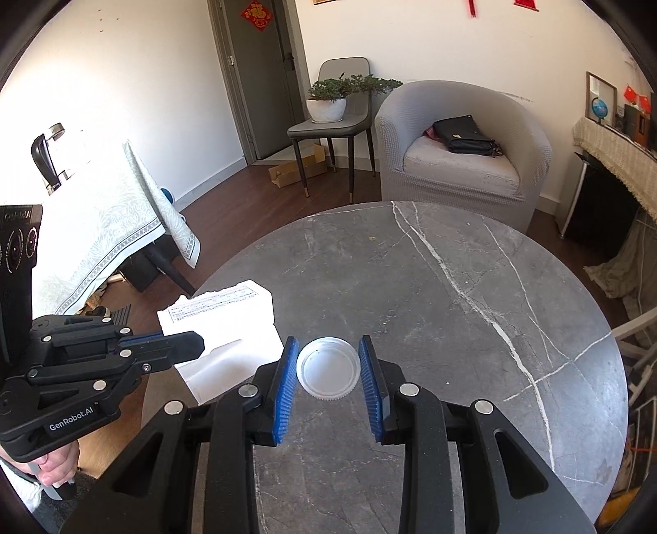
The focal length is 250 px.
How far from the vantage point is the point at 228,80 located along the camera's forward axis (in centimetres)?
158.0

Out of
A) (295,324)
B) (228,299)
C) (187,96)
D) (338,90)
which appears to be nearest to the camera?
(228,299)

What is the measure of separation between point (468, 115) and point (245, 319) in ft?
4.657

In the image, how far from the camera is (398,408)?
7.1 centimetres

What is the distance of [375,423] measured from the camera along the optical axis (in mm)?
71

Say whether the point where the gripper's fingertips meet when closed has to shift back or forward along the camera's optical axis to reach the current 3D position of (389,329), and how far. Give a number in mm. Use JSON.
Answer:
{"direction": "forward", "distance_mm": 70}

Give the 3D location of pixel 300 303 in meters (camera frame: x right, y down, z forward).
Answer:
(-0.025, 0.024, 0.232)

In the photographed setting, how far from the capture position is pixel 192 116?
1520mm

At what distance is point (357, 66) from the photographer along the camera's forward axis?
3.563ft

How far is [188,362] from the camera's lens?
0.128m

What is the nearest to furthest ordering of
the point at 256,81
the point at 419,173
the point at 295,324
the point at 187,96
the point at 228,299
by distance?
the point at 228,299
the point at 295,324
the point at 419,173
the point at 187,96
the point at 256,81

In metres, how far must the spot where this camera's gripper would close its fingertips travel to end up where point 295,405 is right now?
0.071

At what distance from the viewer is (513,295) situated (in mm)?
198

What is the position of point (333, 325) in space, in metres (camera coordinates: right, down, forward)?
(0.005, 0.041, 0.210)

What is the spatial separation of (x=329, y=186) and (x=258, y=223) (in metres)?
0.524

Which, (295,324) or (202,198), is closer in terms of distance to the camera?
(295,324)

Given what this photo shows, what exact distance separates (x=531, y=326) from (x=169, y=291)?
1327mm

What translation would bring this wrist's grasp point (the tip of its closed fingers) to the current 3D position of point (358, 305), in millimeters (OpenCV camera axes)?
(26, -11, 92)

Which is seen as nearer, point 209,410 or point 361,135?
point 209,410

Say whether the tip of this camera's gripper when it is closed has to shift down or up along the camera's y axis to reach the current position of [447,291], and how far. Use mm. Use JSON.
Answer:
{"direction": "up", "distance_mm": 23}

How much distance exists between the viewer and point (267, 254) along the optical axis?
0.954 ft

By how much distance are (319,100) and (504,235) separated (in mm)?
1224

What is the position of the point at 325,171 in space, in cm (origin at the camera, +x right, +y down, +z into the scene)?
(-2.2, -76.6, 171.6)

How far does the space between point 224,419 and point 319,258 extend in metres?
0.222

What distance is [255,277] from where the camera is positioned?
26.6 centimetres

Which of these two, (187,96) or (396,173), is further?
(187,96)

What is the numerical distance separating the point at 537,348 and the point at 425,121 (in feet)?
4.116
